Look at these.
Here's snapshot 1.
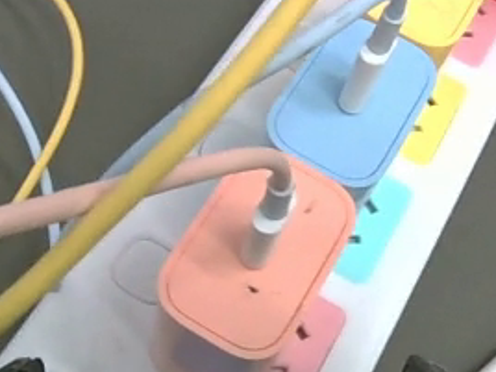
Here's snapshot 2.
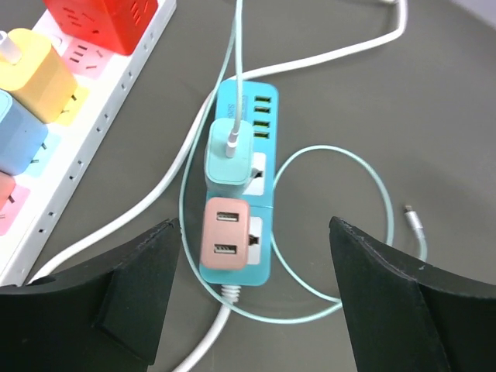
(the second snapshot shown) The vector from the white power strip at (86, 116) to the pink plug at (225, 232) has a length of fourteen centimetres.
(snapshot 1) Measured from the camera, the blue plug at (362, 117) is sixteen centimetres away.
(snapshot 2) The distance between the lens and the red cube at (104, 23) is twenty-one centimetres.
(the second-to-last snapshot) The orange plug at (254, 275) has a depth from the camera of fourteen centimetres.
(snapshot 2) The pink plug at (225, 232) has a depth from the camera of seventeen centimetres.
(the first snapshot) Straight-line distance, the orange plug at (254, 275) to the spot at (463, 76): twelve centimetres.
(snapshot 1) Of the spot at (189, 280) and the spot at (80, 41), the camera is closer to the spot at (189, 280).
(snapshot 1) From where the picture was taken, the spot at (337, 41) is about seventeen centimetres away.
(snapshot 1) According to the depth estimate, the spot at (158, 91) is twenty-four centimetres from the camera.
